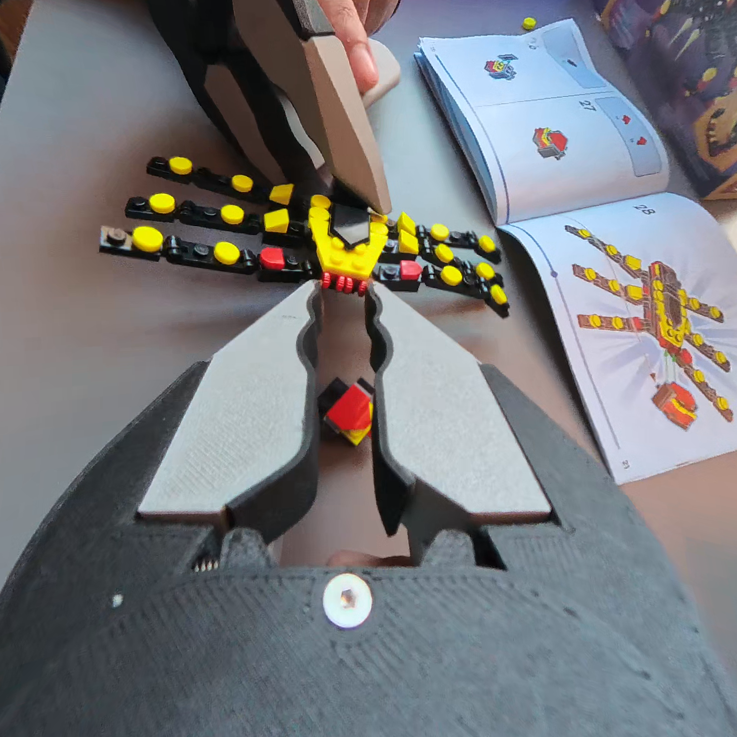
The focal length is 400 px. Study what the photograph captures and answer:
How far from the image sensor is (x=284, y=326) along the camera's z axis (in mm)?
106

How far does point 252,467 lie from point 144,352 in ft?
0.418

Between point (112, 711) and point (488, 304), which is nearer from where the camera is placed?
point (112, 711)

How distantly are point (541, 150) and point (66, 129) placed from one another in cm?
25.5

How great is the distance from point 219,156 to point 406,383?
18.4 cm

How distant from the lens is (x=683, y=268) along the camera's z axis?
0.197 meters

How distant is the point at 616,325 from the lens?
0.189 metres

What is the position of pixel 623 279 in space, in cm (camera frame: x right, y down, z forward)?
(11.9, -4.3, 19.3)

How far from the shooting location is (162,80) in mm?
211

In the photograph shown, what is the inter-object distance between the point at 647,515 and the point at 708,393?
0.064m

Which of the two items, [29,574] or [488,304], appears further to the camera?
[488,304]

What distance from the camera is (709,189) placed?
0.724ft

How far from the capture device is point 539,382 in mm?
188

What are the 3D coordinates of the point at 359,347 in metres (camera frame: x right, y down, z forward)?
(-0.005, -0.011, 0.183)

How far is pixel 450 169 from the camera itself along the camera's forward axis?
216 millimetres

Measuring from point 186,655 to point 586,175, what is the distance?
0.813ft

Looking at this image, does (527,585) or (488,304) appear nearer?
(527,585)

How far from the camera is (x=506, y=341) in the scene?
0.191 metres

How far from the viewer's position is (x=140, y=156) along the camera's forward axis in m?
0.196

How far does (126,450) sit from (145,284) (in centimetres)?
13.2

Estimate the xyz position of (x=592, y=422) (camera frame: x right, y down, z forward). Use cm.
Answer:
(9.4, 2.1, 18.1)
